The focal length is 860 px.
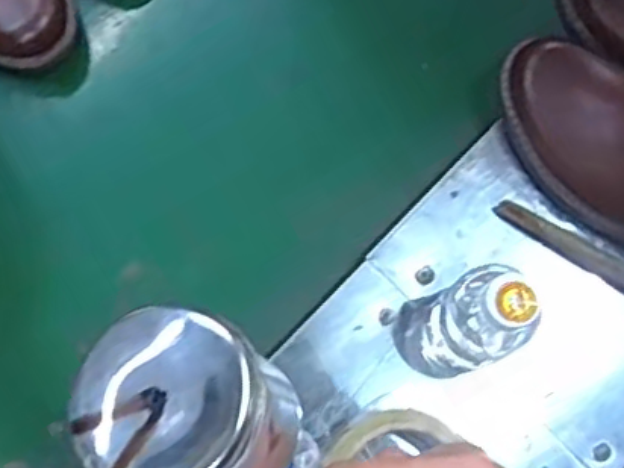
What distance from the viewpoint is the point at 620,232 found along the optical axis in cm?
59.7

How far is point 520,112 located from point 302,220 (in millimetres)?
181

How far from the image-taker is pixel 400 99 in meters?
0.645

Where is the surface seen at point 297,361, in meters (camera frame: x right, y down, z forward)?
(-0.010, 0.090, 0.602)

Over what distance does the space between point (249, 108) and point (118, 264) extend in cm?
15.3

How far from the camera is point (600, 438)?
1.941 feet

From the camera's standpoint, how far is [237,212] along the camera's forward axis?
0.669 m

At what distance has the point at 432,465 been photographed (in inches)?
11.44

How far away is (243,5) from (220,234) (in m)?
0.174

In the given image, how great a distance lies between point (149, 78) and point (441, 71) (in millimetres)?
218

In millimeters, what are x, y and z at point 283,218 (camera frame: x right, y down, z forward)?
(-22, -10, 672)

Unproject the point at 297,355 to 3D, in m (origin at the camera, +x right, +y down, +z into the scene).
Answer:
(-0.010, 0.086, 0.604)

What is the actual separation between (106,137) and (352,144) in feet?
0.604

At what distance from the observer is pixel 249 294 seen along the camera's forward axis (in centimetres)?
67.4

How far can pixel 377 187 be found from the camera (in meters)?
0.660

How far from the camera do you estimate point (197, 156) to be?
661mm

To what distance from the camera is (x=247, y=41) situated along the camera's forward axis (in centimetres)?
65.9
